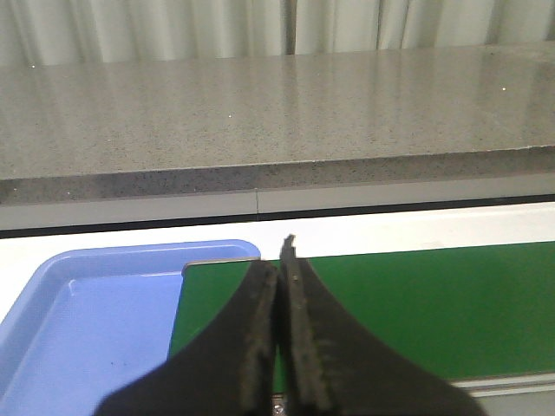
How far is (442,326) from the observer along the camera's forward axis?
14.14 inches

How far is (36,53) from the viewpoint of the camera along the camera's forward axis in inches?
43.83

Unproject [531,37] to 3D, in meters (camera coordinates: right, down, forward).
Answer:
(0.694, -0.414, 1.175)

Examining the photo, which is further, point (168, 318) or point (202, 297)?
point (168, 318)

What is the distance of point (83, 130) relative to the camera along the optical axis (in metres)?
0.71

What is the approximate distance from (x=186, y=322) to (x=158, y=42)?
3.054 feet

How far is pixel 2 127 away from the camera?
734mm

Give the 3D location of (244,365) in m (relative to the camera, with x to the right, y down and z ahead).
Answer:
(-0.005, 0.028, 0.067)

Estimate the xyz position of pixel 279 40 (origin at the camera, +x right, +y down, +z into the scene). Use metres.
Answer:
(0.004, -0.391, 1.123)

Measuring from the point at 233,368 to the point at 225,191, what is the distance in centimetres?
53.4

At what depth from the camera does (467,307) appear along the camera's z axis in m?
0.38

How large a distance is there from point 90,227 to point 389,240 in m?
0.42

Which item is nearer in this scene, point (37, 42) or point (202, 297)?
point (202, 297)

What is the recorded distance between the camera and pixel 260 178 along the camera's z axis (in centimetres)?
58.8

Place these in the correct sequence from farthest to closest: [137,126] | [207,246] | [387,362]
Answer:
[137,126] → [207,246] → [387,362]

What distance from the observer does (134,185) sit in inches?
22.88

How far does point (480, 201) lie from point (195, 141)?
0.44 metres

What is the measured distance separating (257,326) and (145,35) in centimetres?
119.2

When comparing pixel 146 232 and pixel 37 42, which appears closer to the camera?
pixel 146 232

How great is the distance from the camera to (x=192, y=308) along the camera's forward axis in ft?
1.28

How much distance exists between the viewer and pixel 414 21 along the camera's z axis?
112.2 centimetres

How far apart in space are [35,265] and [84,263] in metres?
0.09

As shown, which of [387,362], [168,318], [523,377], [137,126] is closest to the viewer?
[387,362]
